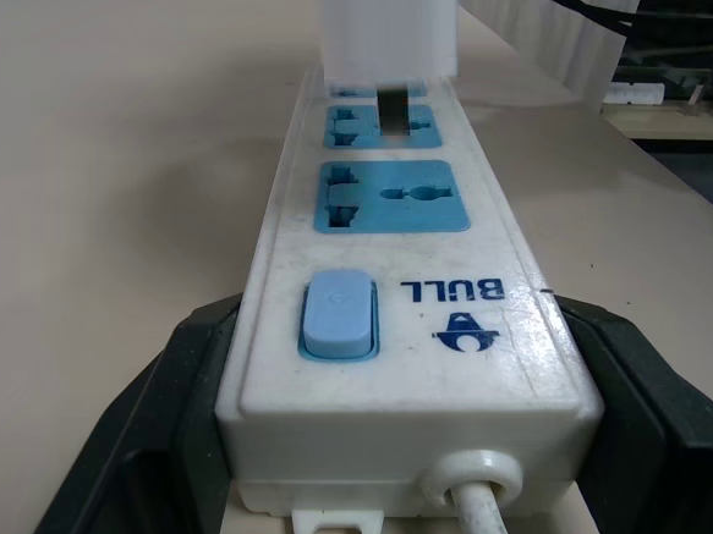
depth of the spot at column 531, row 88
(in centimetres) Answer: 28.2 cm
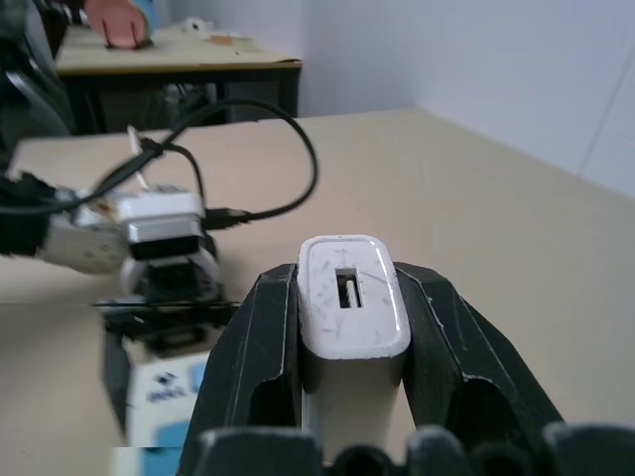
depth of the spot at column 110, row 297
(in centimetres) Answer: 33.6 cm
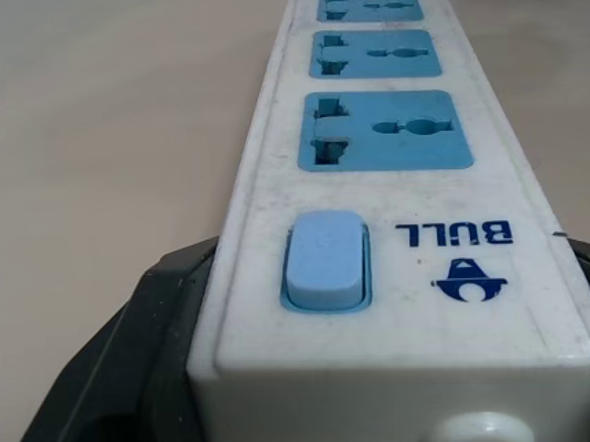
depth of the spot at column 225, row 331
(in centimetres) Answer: 7.0 cm
